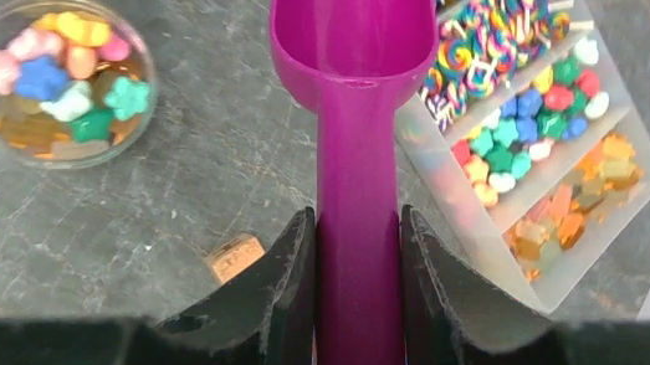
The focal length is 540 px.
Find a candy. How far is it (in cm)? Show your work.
Pixel: (57, 78)
Opposite edges: (31, 24), (100, 153)
Size in pixels = sqrt((100 - 31)^2 + (153 - 24)^2) = 146 px
Physical size ≈ 7.2 cm
Distance from the camera = focal length * physical size / size in pixels = 540 * 7.2 / 146 = 26.6 cm
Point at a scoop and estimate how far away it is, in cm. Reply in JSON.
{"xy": [353, 10], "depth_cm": 21.3}
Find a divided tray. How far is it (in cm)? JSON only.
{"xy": [552, 277], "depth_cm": 41.1}
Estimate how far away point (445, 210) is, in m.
0.401
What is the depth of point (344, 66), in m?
0.202
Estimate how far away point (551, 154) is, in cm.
42.4
